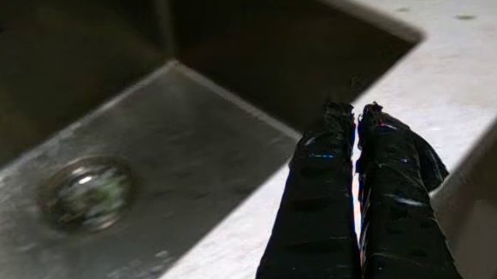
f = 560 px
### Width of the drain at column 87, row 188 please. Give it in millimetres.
108

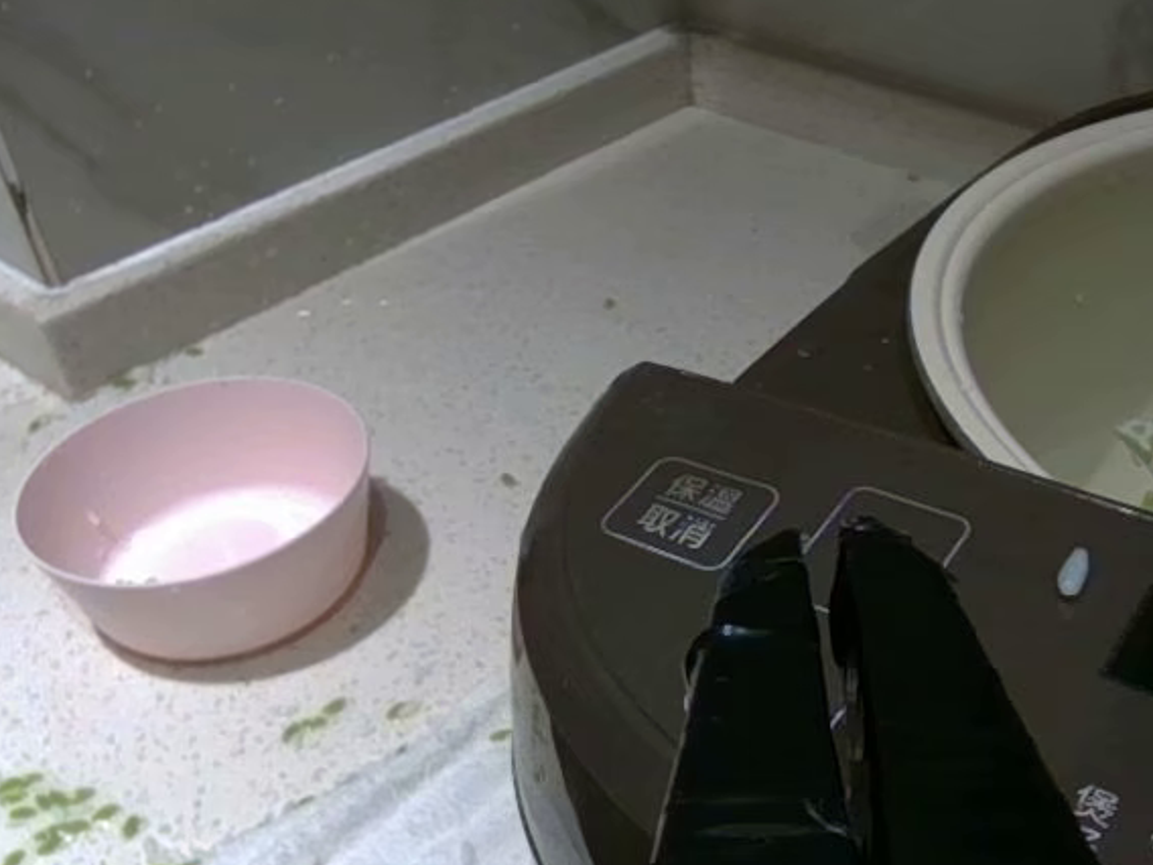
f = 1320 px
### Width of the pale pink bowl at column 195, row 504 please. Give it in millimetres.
118

